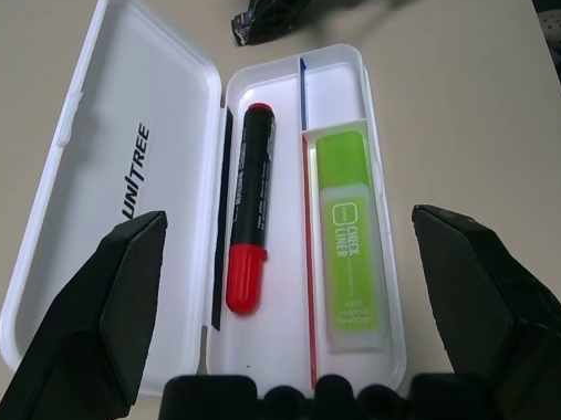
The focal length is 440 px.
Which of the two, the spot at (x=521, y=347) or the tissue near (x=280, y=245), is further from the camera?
Tissue not found
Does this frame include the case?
Yes
